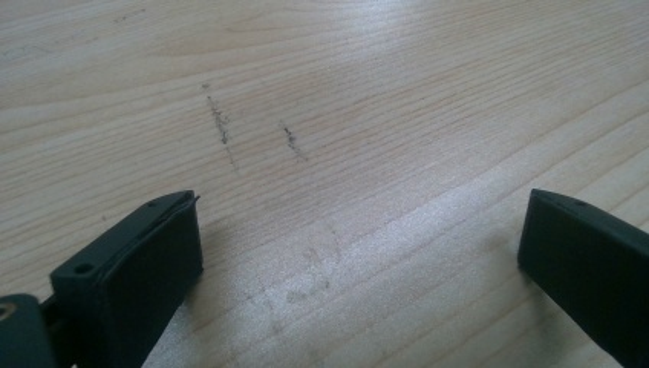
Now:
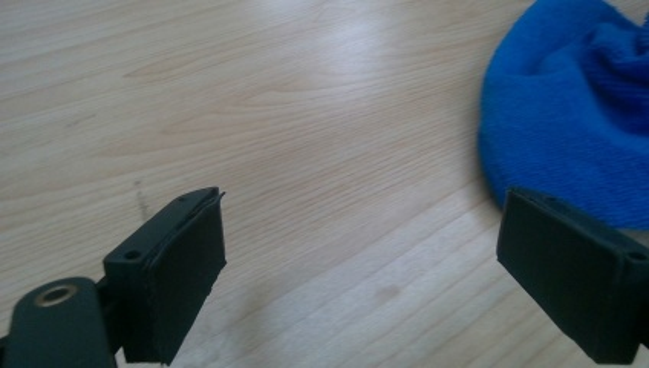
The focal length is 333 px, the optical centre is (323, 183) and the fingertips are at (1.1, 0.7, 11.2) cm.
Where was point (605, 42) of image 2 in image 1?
out of view
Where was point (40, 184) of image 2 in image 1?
[93, 85]
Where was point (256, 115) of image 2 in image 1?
[338, 14]
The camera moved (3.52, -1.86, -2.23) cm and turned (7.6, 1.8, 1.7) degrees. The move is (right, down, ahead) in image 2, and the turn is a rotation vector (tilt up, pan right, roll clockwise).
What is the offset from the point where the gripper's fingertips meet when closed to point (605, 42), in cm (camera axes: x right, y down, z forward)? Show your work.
In image 1: out of view, so can't triangulate
Depth by eye ≈ 16.7 cm
Right of the camera ≈ 14.3 cm
Down from the camera ≈ -7.2 cm
From the fingertips = (right, down, depth) - fingertips = (14.3, -7.2, 16.7) - (1.1, 0.7, 11.2) = (13.2, -7.9, 5.5) cm
Between the fingers? no
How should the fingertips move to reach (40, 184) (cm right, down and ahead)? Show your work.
In image 1: (93, 85)
Lens distortion: small
With the camera's turn undone = (93, 85) rotated by (-7.6, -1.8, -1.7) degrees = (82, 137)
Parallax in y = 137 - 184 = -47 px
Pixels from centre = 137 - 183 = -46 px
Depth = (focal length · move down - pixels from centre · move ahead) / parallax = (333 · (-1.86) - (-46) · (-2.23)) / (-47) = (-619.38 - 102.58) / (-47) = -721.96 / (-47) = 15.4 cm
Right of the camera ≈ -13.3 cm
Down from the camera ≈ 0.1 cm
From the fingertips = (right, down, depth) - fingertips = (-13.3, 0.1, 15.4) - (1.1, 0.7, 11.2) = (-14.4, -0.6, 4.2) cm
Between the fingers? no
